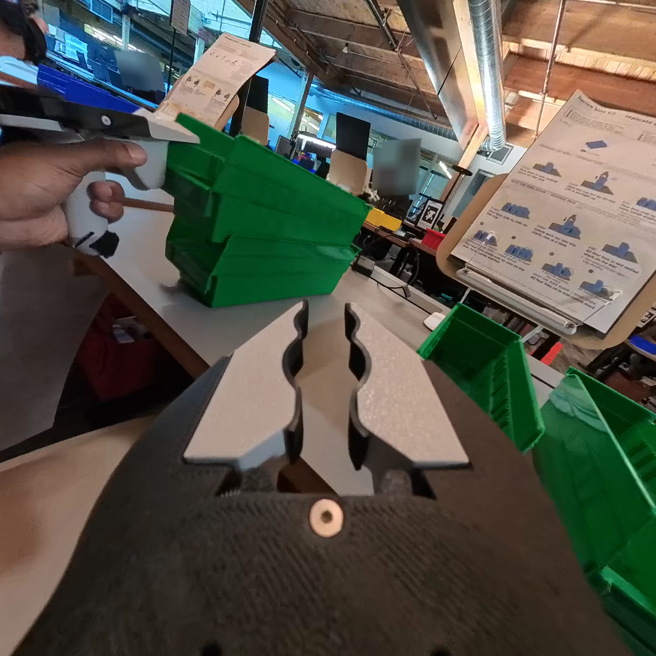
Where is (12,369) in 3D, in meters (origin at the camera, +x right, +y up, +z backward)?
(-0.621, -0.081, -0.541)

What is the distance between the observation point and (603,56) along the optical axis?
9.890 ft

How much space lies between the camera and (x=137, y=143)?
0.249 metres

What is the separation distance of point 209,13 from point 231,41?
6192 mm

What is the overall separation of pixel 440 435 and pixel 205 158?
0.338 m

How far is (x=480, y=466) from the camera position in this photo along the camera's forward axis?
0.062 m

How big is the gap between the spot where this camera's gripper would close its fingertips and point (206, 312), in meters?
0.236

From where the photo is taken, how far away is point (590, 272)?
1.555 ft

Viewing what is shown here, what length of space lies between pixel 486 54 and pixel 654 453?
4.522 metres

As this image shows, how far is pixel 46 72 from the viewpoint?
107.8 cm

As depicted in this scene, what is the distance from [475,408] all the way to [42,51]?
2.143 metres

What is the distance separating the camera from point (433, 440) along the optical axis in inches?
2.66

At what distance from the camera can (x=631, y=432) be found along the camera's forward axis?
0.363 metres

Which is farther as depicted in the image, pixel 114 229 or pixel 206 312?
pixel 114 229

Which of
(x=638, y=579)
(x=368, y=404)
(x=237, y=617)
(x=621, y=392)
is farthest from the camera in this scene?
(x=621, y=392)

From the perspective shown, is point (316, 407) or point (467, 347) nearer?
point (316, 407)

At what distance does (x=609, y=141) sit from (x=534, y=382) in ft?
1.596

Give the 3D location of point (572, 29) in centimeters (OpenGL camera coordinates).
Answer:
(269.2, 328.8, -303.6)

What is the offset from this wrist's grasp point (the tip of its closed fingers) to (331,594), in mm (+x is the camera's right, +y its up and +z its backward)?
(1, -55, 111)

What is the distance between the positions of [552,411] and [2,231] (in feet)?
2.000

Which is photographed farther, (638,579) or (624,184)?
(624,184)

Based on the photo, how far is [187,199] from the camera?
28.0 centimetres

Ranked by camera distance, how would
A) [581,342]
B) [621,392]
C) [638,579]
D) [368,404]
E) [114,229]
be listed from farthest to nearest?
[621,392] > [581,342] > [114,229] > [638,579] > [368,404]

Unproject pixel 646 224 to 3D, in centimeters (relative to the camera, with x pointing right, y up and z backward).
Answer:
(53.8, 17.4, -46.5)

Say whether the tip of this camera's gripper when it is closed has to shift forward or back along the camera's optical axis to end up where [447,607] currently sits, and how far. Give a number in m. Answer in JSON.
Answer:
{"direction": "back", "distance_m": 0.112}

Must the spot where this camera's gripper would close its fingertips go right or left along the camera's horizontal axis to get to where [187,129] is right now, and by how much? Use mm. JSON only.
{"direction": "left", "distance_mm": 142}

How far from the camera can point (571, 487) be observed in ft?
0.833
